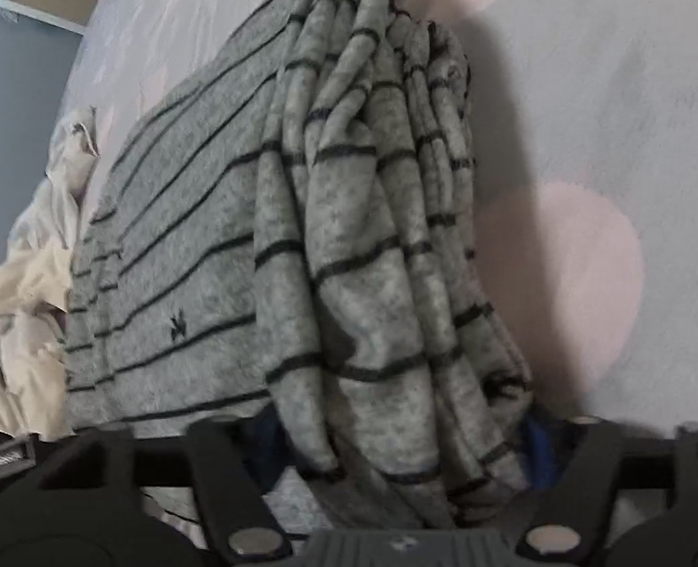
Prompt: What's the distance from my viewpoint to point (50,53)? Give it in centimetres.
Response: 169.2 centimetres.

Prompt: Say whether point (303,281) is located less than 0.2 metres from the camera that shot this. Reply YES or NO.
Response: YES.

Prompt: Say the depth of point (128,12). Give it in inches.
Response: 28.3 inches.

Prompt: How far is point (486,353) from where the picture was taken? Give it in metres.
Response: 0.114 metres.

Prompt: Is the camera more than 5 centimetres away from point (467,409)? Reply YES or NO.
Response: YES.

